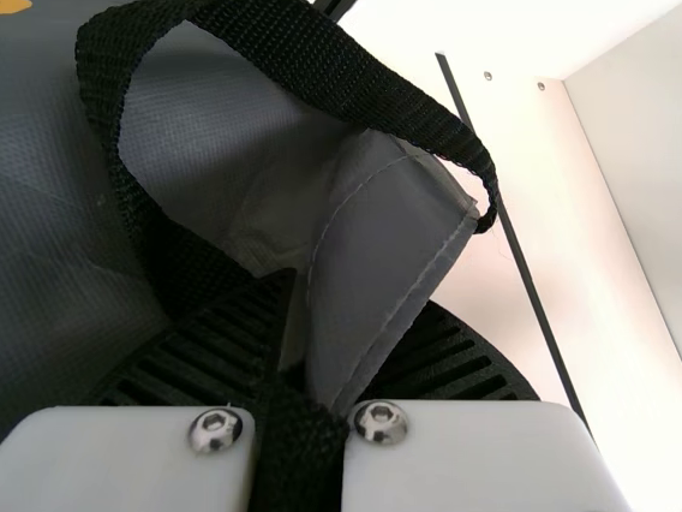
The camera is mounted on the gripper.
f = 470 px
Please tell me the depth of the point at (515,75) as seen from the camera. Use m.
0.656 meters
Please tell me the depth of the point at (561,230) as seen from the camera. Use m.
0.590 meters
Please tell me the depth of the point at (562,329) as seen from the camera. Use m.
0.523 meters
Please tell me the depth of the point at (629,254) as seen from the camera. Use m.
0.681 meters
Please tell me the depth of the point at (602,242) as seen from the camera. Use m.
0.644 meters
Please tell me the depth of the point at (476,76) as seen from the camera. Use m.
0.592 meters
